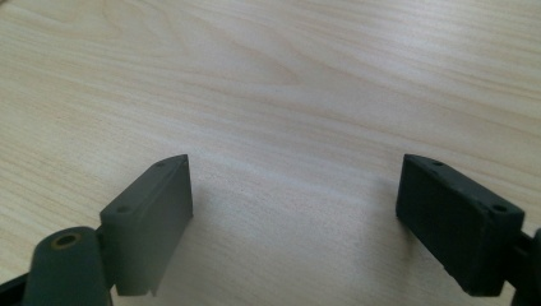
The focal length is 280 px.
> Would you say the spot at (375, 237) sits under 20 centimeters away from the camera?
yes
